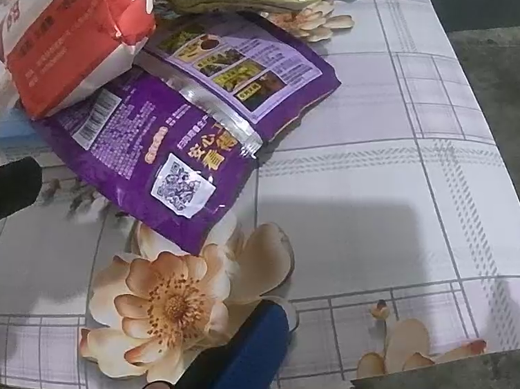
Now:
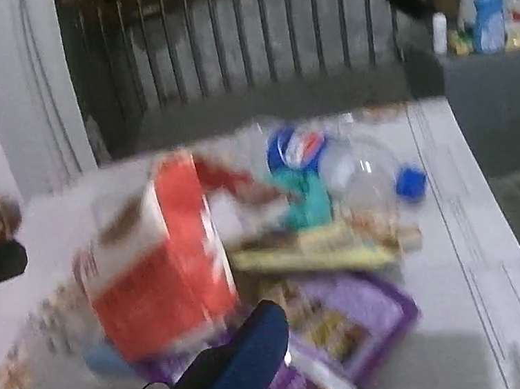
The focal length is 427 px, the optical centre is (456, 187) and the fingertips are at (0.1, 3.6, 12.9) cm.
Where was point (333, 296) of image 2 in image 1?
[252, 49]
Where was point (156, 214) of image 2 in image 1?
out of view
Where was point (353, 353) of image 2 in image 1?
[263, 100]
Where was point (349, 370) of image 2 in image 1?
[254, 115]
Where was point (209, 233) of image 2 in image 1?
out of view
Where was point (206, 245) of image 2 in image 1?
out of view
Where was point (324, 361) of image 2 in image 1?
[230, 104]
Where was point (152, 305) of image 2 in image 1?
[66, 43]
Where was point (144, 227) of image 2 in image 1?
out of view
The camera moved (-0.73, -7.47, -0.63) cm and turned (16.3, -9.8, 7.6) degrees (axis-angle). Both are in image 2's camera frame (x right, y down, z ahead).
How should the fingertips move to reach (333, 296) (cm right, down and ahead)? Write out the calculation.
In image 1: (252, 49)
Lens distortion: too large to triangulate
Estimated depth ~ 27.8 cm
Right of the camera ~ -8.5 cm
Down from the camera ~ 7.5 cm
Offset = (right, down, depth) - fingertips = (-8.5, 7.5, 27.8) - (0.1, 3.6, 12.9) = (-8.6, 3.9, 14.9) cm
Between the fingers? no
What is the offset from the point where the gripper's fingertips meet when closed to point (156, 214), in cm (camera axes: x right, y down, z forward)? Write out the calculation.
In image 1: out of view, so can't triangulate
Estimated depth ~ 18.9 cm
Right of the camera ~ -16.3 cm
Down from the camera ~ 1.5 cm
Offset = (right, down, depth) - fingertips = (-16.3, 1.5, 18.9) - (0.1, 3.6, 12.9) = (-16.4, -2.1, 6.0) cm
Between the fingers? no
